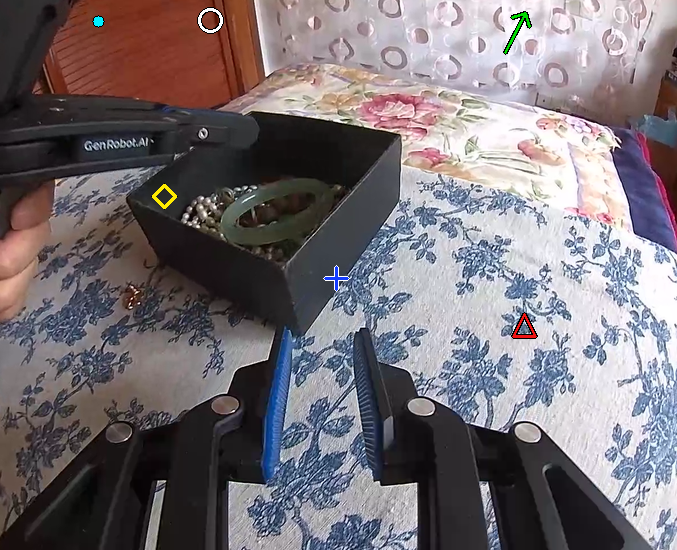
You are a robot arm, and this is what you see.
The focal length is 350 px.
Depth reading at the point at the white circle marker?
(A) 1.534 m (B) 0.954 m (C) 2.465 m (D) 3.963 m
(B)
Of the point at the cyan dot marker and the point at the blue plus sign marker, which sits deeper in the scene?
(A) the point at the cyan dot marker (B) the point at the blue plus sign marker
(A)
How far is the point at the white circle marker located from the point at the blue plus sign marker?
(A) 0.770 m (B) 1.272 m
(B)
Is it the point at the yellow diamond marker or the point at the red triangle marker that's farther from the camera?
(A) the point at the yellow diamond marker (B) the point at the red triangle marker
(A)
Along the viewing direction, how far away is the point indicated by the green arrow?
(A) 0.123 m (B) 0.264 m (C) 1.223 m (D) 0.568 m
(C)
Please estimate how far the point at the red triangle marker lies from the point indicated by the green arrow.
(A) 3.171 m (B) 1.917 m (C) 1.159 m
(B)
